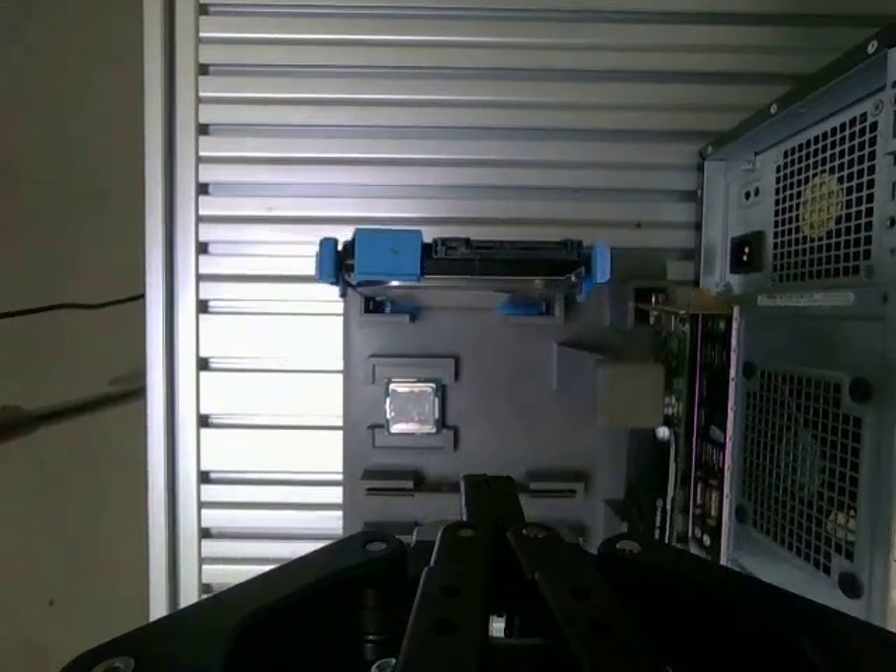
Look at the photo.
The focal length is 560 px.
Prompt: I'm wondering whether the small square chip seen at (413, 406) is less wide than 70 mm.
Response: yes

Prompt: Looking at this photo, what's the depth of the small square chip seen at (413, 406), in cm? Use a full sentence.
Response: The distance from the camera to the small square chip seen at (413, 406) is 35.9 cm.

